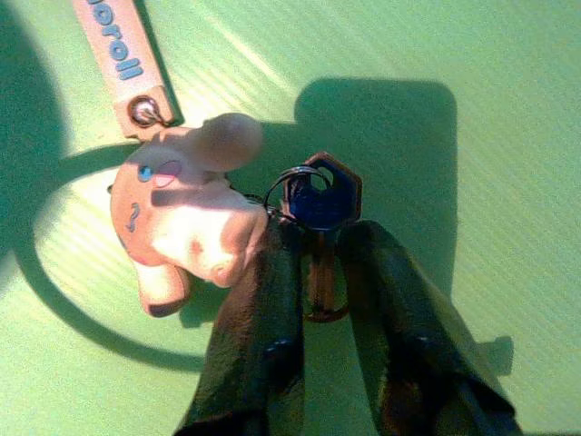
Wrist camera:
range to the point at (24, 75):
3.8 in
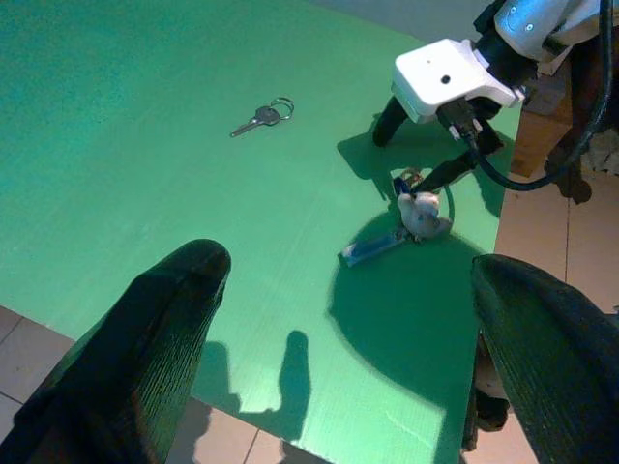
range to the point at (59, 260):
10.6 in
